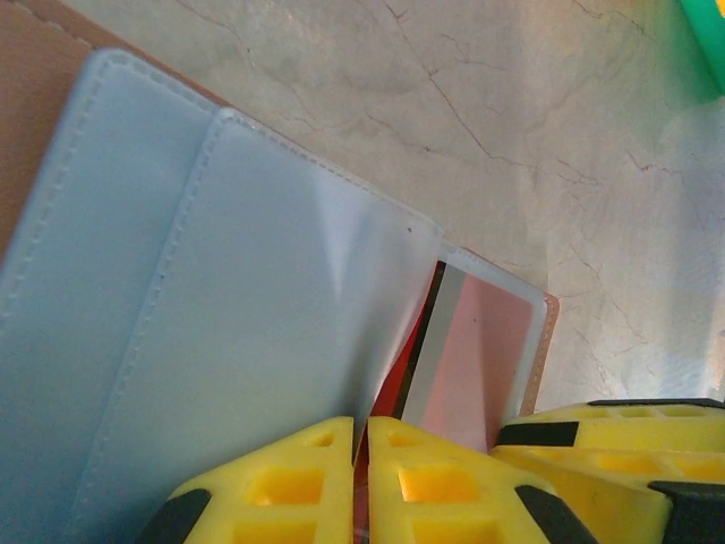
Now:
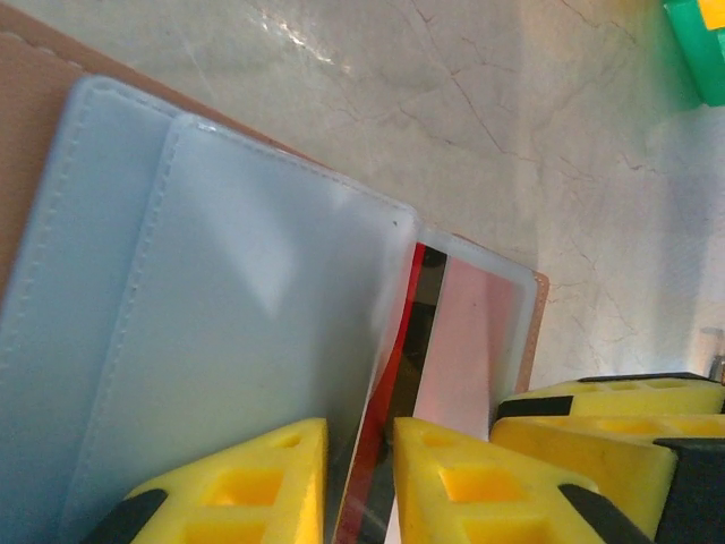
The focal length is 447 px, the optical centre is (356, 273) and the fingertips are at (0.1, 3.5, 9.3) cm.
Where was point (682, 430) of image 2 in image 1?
[683, 471]
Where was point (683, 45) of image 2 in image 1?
[698, 34]
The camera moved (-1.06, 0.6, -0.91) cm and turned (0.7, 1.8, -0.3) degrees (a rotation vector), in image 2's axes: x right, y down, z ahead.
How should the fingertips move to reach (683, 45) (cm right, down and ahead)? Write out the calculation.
Match in image 1: (698, 34)
Lens distortion: small
With the camera's turn undone = (698, 34) rotated by (-0.7, -1.8, 0.3) degrees = (675, 48)
Disparity in x = 675 - 683 = -8 px, too small to triangulate
Depth by eye ≈ 21.2 cm
Right of the camera ≈ 15.8 cm
Down from the camera ≈ -10.9 cm
Offset = (right, down, depth) - fingertips = (15.8, -10.9, 21.2) - (0.1, 3.5, 9.3) = (15.7, -14.4, 11.9) cm
Between the fingers? no
